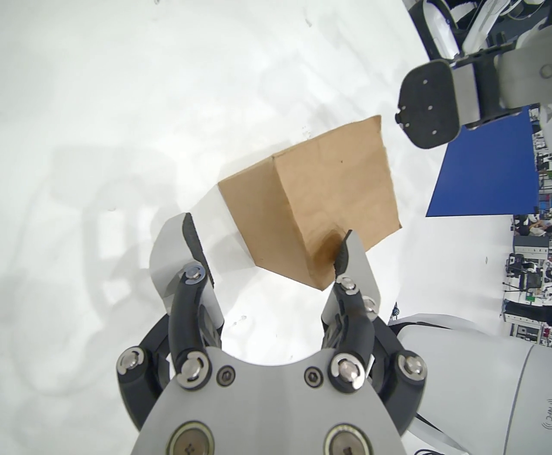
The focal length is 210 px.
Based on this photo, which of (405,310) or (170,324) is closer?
(170,324)

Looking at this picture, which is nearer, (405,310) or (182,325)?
(182,325)

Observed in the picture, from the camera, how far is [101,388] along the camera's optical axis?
0.124 metres

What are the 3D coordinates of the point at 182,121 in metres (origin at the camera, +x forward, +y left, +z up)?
(0.151, 0.064, 0.083)

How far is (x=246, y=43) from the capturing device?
17.8 cm

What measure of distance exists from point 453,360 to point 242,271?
401 millimetres

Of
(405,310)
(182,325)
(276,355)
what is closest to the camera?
(182,325)

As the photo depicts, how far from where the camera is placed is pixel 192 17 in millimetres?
152

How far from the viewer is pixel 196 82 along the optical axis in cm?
15.6

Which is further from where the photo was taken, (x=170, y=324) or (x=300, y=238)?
(x=300, y=238)

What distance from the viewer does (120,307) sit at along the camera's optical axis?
13.1 cm

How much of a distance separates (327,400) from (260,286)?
5.43 inches

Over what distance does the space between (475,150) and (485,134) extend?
0.069 m

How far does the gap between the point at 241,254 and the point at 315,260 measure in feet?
0.254

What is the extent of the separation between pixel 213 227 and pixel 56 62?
0.142 m

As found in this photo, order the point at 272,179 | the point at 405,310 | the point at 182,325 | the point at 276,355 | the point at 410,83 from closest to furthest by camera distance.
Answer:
the point at 182,325 → the point at 272,179 → the point at 410,83 → the point at 276,355 → the point at 405,310

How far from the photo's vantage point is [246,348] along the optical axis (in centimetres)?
18.2

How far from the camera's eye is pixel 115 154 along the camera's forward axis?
0.423 ft

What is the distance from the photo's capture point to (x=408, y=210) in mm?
341

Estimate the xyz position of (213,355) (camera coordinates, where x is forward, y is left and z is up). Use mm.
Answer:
(63, 17, -38)

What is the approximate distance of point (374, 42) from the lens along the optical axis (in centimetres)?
28.5

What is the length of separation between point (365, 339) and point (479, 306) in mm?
5322

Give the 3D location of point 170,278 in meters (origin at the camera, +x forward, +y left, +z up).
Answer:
(0.082, 0.040, -0.018)
